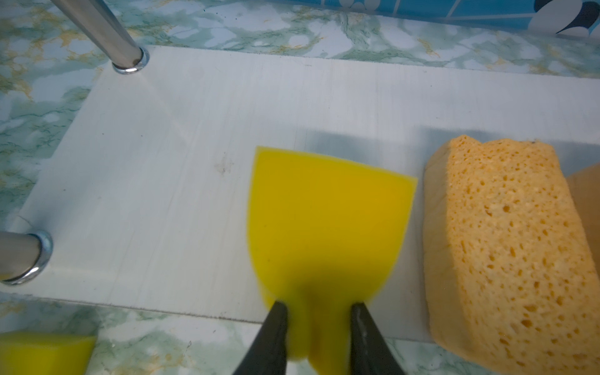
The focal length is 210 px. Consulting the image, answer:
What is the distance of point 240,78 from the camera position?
183 mm

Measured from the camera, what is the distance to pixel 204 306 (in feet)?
0.403

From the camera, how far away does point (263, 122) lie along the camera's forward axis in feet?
0.549

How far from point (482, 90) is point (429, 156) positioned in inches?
3.27

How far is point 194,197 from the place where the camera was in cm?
14.5

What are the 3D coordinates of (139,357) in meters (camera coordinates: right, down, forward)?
(-0.142, 0.132, 0.168)

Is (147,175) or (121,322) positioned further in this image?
(121,322)

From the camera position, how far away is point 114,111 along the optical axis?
0.170 m

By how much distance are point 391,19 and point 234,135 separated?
0.973 feet

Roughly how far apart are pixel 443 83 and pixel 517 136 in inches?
2.70

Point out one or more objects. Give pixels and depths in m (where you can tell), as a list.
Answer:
- orange sponge (506, 247): 0.104 m
- small yellow sponge (44, 356)

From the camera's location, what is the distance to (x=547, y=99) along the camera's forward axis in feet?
0.583

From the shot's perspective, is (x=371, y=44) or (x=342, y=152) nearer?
(x=342, y=152)

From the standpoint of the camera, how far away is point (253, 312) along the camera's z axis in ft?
0.400

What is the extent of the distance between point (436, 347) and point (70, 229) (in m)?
0.279

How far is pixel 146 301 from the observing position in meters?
0.123

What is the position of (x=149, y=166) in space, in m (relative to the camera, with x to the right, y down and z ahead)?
(-0.123, -0.011, 0.153)

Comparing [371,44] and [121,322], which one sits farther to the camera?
[371,44]
